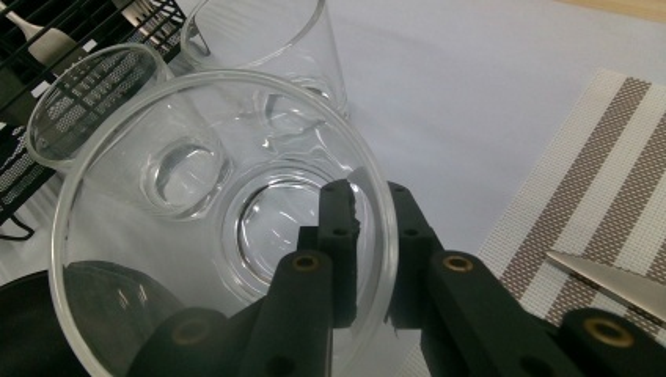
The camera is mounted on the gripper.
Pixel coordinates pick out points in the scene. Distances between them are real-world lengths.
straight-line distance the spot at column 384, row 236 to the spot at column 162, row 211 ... 5.3 inches
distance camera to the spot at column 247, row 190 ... 6.9 inches
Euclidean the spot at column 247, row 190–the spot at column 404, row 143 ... 3.8 inches
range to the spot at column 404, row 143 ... 8.0 inches
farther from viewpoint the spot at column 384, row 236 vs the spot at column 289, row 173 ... The spot at column 289, row 173
